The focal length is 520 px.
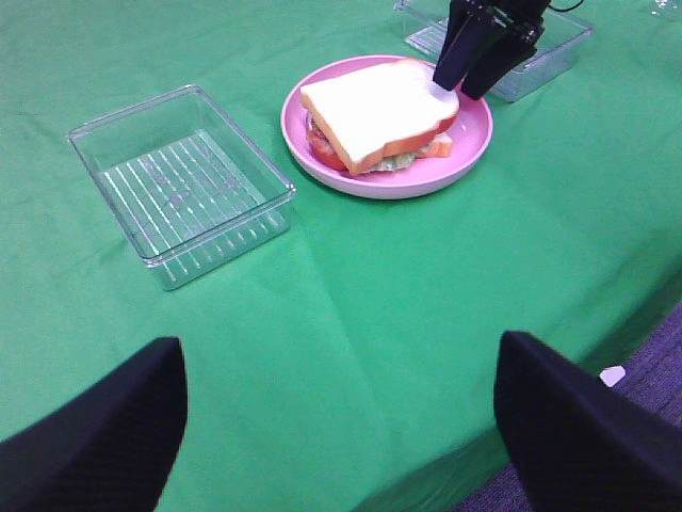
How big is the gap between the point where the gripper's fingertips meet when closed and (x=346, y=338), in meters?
0.28

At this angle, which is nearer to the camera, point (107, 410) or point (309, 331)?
point (107, 410)

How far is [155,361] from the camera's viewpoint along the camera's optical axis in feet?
0.33

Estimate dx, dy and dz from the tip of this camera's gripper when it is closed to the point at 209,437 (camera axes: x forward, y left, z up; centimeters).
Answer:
(23.2, 8.6, -10.5)

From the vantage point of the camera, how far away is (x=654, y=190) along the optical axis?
19.64 inches

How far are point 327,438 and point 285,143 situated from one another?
305 mm

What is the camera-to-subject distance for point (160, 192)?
501 millimetres

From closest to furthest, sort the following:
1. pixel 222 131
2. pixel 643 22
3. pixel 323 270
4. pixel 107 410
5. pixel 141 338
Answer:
pixel 107 410 → pixel 141 338 → pixel 323 270 → pixel 222 131 → pixel 643 22

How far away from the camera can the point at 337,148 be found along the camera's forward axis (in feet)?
1.60

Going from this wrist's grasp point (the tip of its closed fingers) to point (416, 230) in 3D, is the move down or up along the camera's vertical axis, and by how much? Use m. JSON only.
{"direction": "up", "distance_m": 0.033}

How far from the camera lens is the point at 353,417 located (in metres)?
0.36

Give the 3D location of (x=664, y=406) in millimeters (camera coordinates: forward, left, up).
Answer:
(1061, -651, -349)

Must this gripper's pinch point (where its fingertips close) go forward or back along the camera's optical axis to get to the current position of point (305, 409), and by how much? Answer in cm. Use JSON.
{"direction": "forward", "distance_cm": 24.3}

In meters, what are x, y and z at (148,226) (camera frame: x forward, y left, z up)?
(0.473, 0.170, 0.005)

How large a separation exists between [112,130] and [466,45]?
338 mm

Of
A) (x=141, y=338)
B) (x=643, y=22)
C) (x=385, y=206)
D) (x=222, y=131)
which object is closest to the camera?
(x=141, y=338)

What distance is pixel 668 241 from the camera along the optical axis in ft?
1.51

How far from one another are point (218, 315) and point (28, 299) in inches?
6.12

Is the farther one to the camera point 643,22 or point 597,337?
point 643,22

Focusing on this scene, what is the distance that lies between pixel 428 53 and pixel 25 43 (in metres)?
0.51

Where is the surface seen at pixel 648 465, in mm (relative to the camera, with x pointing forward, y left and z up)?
(68, -40, -30)

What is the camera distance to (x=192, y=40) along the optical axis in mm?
680

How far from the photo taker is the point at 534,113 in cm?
57.5

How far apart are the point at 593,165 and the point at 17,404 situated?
0.53 metres

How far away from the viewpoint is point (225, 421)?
1.178 ft

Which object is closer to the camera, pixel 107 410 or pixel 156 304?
pixel 107 410

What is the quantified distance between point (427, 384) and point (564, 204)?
22.7cm
